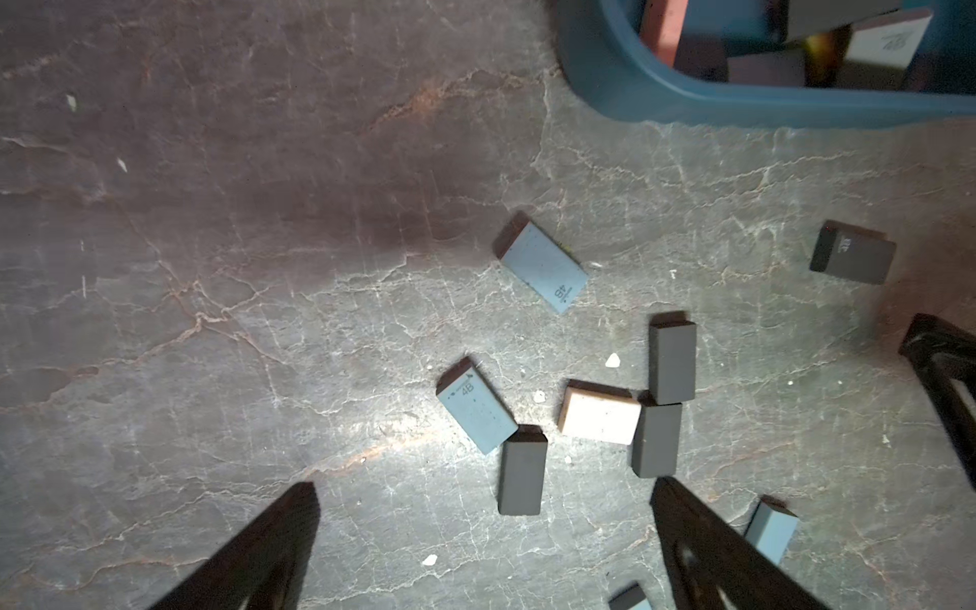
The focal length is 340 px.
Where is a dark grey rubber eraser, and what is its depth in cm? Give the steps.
Location: (526, 446)
Opposite edges: (518, 515), (526, 432)
Span in the image = √((526 − 518)² + (515 − 432)²) = 83 px
Physical span ≈ 4.7 cm
Depth = focal length × physical span ÷ span in the image = 340 × 4.7 ÷ 83 = 19.3 cm
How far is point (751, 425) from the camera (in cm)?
22.6
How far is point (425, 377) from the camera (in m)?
0.192
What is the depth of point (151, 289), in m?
0.167
